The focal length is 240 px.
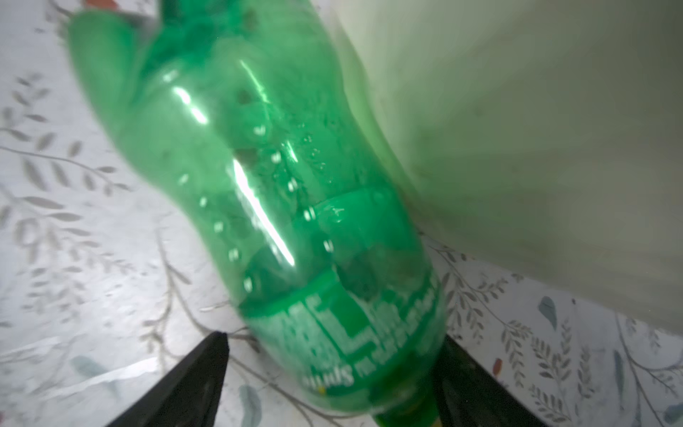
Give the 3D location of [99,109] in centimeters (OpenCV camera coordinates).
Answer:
(-9.2, -3.7, 9.6)

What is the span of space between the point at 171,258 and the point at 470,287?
155 millimetres

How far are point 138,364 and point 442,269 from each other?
0.493 ft

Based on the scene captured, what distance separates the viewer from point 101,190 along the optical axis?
97 mm

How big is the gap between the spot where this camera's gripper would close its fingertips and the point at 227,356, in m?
0.037

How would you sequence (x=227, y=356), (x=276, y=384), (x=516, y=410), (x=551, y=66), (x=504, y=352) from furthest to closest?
(x=504, y=352), (x=276, y=384), (x=227, y=356), (x=516, y=410), (x=551, y=66)

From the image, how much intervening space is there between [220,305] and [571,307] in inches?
8.39

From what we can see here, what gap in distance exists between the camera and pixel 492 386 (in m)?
0.068

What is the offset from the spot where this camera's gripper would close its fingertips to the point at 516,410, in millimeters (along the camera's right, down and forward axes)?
(49, -2, -33)

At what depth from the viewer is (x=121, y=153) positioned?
9.8 centimetres

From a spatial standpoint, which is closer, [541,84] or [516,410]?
[541,84]

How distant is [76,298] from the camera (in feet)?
0.316

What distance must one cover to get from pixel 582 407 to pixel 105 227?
0.293 metres

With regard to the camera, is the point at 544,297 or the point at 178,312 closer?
the point at 178,312

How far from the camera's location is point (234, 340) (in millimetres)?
110

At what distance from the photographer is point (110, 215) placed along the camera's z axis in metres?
0.098

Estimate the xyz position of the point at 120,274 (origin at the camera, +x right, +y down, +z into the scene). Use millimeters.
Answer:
(-87, 26, 99)

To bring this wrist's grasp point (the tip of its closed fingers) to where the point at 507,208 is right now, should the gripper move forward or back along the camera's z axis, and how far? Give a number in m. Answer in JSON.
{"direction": "back", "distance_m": 0.039}

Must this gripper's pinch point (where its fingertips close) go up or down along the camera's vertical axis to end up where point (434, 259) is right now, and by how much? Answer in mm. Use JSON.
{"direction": "up", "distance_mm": 24}

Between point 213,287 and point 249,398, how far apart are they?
0.053 meters

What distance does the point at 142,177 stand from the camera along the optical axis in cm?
10.0

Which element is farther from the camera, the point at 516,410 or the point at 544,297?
the point at 544,297

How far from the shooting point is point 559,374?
15.5 centimetres

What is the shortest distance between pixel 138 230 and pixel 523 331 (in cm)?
21.4

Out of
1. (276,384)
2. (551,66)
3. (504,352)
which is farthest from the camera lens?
(504,352)

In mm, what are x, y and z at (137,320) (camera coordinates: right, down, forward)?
(-81, 44, 101)

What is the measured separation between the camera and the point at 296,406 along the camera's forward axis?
11.7 centimetres
